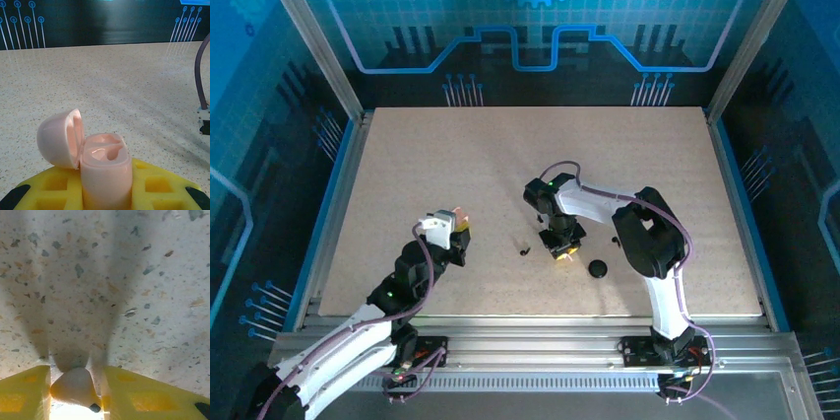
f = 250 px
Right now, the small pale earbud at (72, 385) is 1.1 centimeters from the gripper tips.
